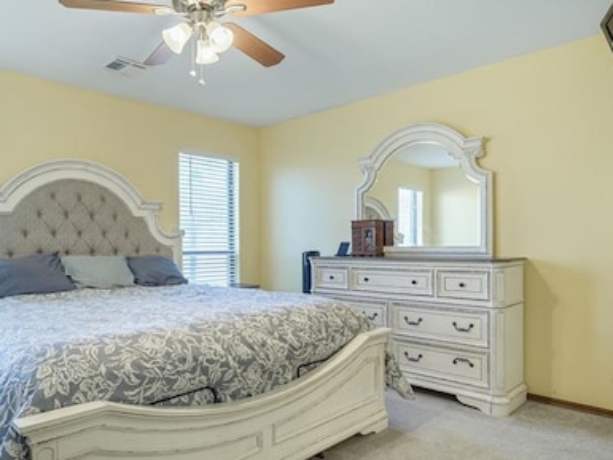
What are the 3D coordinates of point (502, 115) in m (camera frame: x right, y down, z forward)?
(1.42, -0.84, 3.68)

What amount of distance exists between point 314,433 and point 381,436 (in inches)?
24.3

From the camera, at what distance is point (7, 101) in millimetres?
3192

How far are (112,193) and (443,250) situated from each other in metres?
2.82

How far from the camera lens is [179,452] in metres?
1.65

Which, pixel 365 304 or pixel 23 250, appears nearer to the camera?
pixel 23 250

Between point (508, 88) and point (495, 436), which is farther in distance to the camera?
point (508, 88)

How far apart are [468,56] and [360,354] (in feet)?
7.60

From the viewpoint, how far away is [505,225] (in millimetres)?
3684

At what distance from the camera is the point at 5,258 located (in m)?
3.04

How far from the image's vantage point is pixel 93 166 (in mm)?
3611

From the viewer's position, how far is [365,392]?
2617mm

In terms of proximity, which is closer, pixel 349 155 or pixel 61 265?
pixel 61 265

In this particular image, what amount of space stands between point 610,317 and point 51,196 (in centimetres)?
405

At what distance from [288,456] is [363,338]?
0.76 metres

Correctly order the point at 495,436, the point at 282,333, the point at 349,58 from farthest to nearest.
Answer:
the point at 349,58 → the point at 495,436 → the point at 282,333

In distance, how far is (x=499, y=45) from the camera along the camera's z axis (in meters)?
3.37

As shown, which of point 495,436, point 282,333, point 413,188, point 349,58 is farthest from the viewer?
point 413,188

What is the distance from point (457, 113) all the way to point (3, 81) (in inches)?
139

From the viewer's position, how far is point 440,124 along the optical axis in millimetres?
3899

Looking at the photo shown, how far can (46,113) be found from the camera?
3.43 m

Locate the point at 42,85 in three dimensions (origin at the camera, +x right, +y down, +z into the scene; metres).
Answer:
(-2.13, -1.17, 3.40)

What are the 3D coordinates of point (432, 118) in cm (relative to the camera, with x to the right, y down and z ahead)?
(100, -91, 398)
